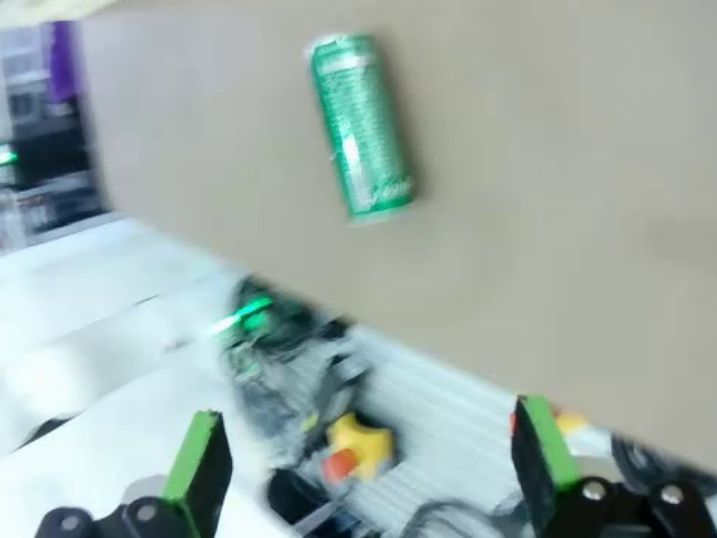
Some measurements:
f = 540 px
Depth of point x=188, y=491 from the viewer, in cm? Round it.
The depth is 11 cm.

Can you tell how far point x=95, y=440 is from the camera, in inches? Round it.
It's 71 in away.

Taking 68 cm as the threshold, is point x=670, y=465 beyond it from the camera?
no

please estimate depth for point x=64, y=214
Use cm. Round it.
Its depth is about 323 cm.

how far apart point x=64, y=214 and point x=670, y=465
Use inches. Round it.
approx 144 in

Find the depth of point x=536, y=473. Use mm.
About 125 mm from the camera.

